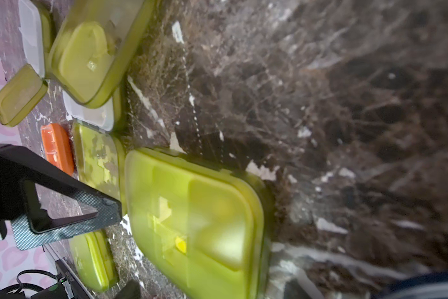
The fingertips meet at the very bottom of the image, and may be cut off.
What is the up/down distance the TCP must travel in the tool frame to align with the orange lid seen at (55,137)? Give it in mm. up: 5
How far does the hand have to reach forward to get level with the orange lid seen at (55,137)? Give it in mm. 183
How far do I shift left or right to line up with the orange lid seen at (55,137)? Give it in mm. left: 187
